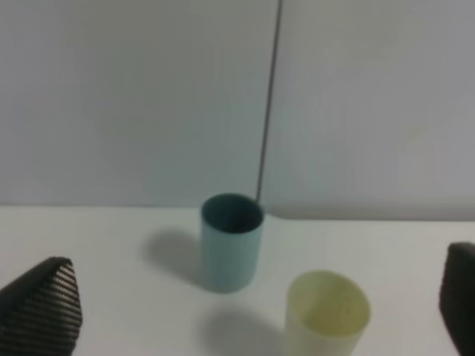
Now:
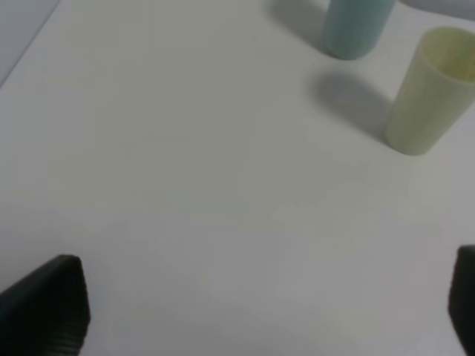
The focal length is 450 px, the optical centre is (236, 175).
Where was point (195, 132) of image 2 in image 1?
out of view
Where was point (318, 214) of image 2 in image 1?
out of view
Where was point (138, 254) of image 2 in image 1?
out of view
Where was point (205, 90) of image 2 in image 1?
out of view
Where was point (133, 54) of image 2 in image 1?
out of view
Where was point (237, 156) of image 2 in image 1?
out of view
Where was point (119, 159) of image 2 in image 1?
out of view
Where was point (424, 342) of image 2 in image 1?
out of view
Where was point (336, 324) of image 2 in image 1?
out of view
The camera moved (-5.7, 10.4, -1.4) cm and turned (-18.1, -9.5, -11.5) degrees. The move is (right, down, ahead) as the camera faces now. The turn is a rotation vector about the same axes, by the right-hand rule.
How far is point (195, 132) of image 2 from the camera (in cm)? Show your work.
In image 1: out of view, so can't triangulate
Depth ≈ 41.5 cm
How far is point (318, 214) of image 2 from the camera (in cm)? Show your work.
In image 1: out of view, so can't triangulate
Depth ≈ 36.9 cm
